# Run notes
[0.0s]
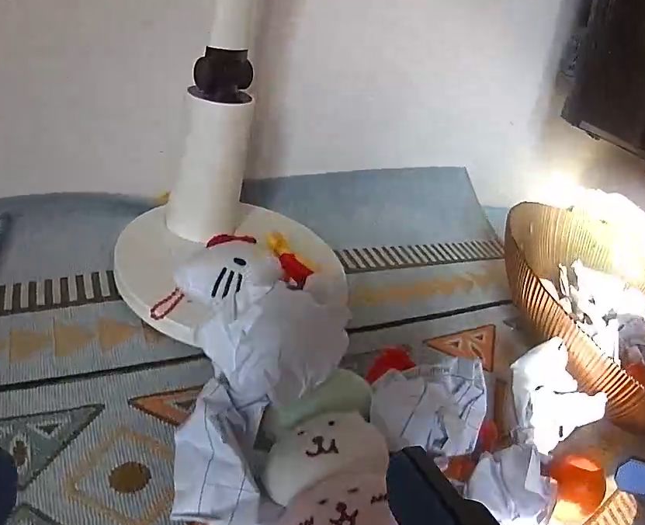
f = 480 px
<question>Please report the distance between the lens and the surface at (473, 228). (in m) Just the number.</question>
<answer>0.513</answer>
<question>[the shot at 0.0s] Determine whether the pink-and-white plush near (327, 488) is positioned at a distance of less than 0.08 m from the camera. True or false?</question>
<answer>False</answer>
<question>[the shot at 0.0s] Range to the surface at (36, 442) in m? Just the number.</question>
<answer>0.180</answer>
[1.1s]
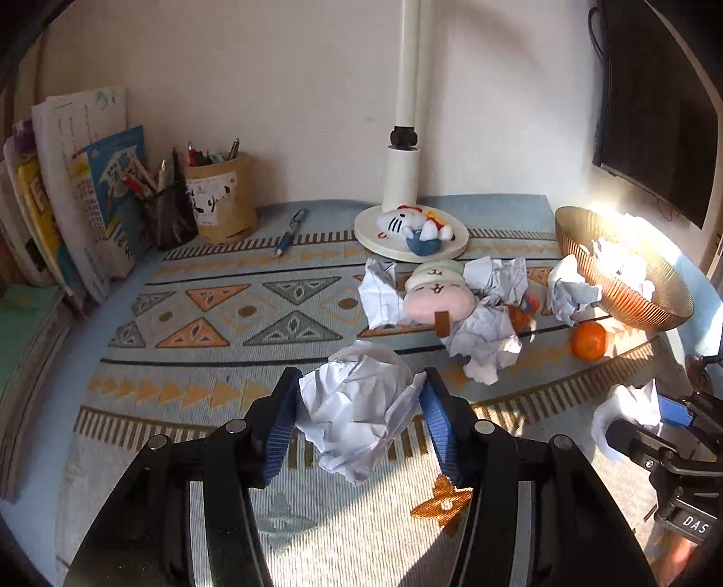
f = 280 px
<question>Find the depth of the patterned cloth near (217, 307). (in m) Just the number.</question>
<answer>0.265</answer>
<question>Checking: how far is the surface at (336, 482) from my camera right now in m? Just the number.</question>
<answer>0.145</answer>
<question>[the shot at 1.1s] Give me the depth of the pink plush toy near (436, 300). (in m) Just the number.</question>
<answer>0.194</answer>
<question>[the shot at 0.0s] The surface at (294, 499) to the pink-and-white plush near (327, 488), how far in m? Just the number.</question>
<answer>0.014</answer>
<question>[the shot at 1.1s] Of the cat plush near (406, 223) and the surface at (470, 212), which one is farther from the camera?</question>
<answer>surface at (470, 212)</answer>
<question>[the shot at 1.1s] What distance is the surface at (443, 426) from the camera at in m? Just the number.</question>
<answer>0.081</answer>
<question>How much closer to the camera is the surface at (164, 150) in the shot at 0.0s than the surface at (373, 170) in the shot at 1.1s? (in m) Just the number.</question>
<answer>0.055</answer>
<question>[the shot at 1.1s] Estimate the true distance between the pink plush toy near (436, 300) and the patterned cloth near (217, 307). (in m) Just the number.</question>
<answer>0.216</answer>
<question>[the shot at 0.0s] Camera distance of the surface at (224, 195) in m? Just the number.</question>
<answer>0.312</answer>
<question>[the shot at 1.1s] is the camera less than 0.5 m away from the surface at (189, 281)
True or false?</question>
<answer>True</answer>
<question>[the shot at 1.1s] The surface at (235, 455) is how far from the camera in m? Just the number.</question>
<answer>0.062</answer>
